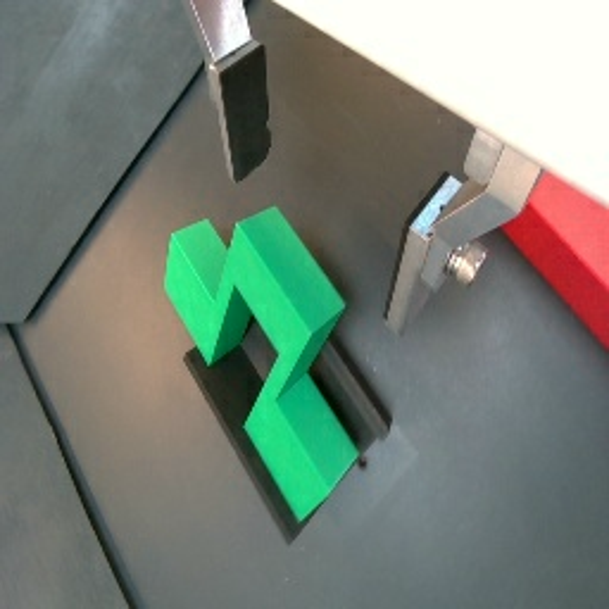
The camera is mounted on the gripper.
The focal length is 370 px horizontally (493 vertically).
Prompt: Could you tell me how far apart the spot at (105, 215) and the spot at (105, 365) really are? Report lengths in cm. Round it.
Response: about 10 centimetres

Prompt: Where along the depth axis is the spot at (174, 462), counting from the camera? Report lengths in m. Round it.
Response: about 0.30 metres

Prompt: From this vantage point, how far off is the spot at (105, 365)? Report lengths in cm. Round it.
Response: about 33 centimetres

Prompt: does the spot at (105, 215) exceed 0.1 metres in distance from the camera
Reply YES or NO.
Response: YES

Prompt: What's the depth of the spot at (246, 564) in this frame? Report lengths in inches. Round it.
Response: about 11 inches

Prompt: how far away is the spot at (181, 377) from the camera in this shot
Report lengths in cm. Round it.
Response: about 31 centimetres

